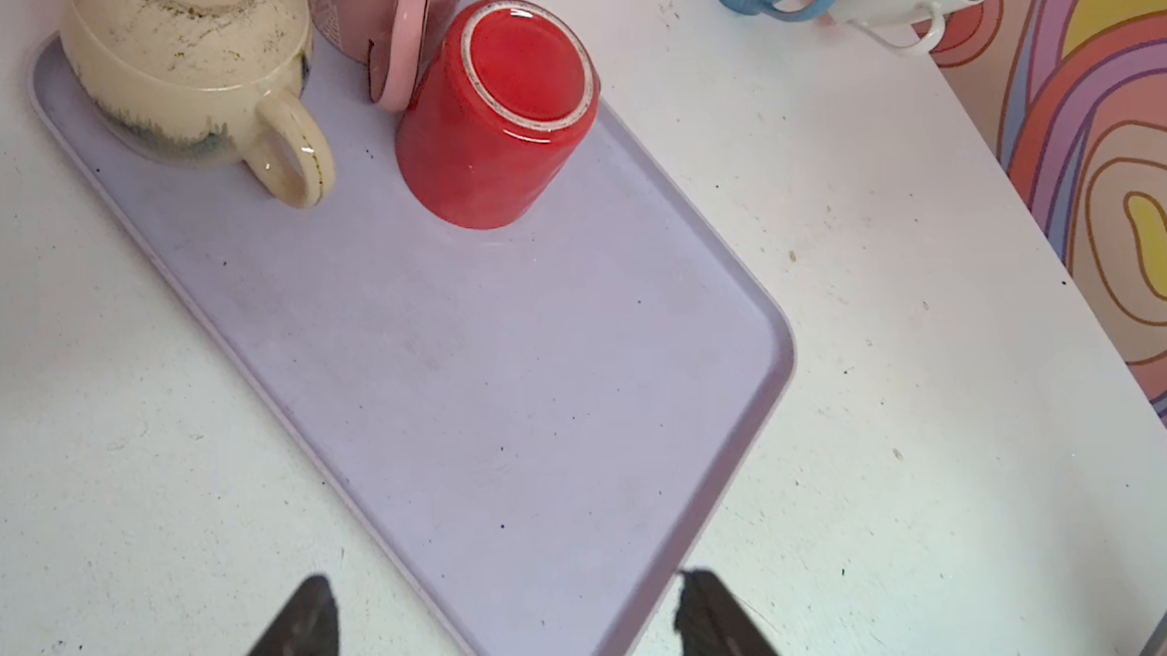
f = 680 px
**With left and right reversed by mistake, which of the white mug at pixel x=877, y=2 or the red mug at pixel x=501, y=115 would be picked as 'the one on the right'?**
the red mug

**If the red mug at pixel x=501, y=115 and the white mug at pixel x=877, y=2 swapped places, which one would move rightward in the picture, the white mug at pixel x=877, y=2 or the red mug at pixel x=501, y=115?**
the red mug

